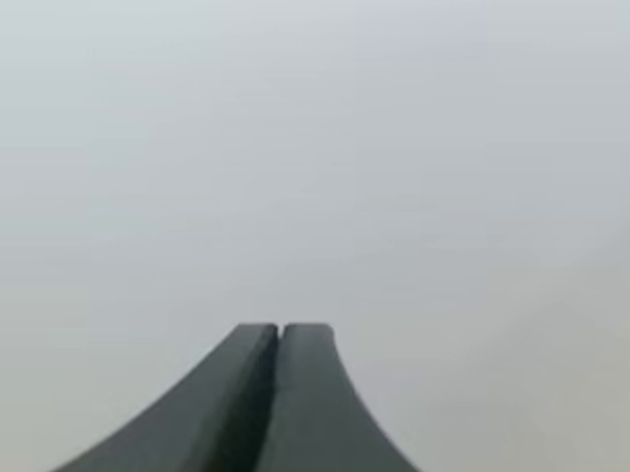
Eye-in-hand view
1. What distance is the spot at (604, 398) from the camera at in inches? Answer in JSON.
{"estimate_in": 20.3}
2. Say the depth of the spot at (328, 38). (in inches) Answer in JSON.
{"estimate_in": 18.2}
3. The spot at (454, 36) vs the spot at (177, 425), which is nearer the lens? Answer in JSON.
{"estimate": "spot at (177, 425)"}
